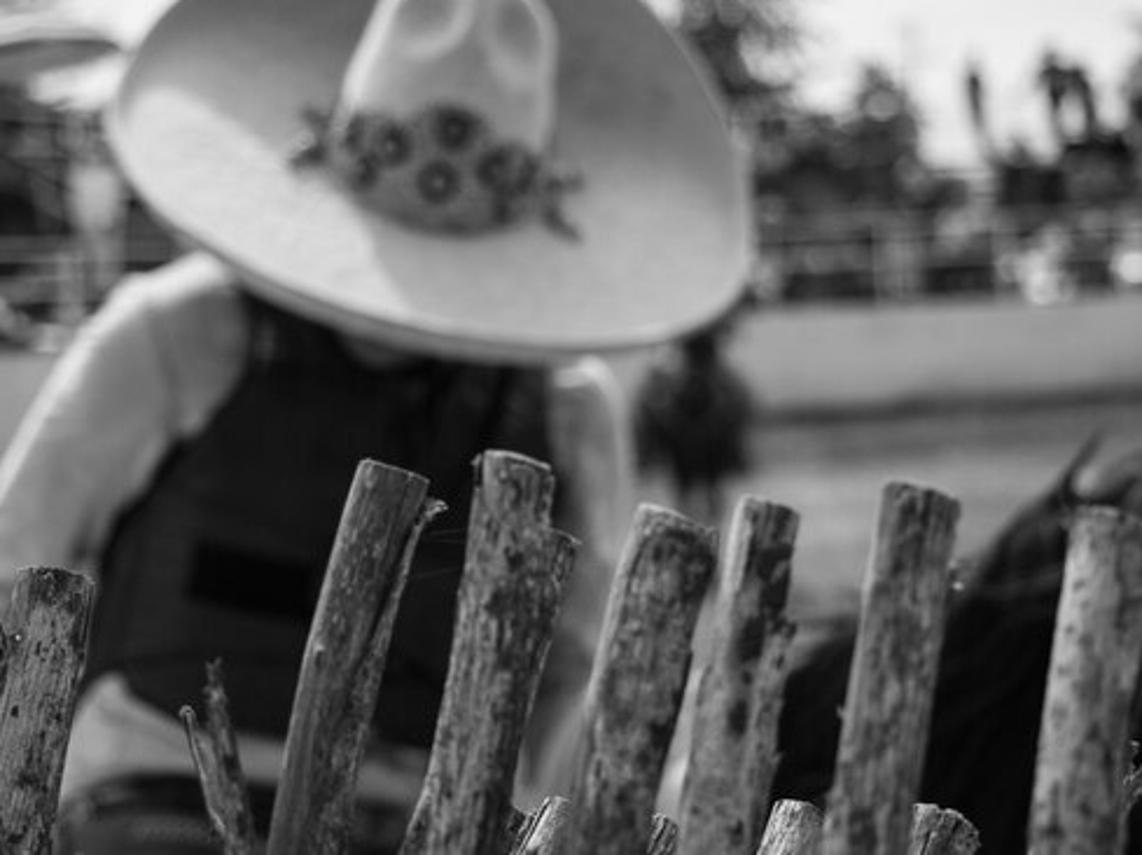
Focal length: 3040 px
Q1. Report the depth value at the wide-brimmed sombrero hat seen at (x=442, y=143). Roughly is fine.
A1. 2.6 m

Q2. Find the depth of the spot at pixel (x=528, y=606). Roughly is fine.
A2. 1.6 m

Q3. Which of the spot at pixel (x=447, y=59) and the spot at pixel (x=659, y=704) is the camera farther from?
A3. the spot at pixel (x=447, y=59)

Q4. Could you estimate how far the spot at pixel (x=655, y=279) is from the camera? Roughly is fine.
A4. 2.7 m

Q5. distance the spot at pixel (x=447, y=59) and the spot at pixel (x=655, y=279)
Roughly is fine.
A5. 0.3 m

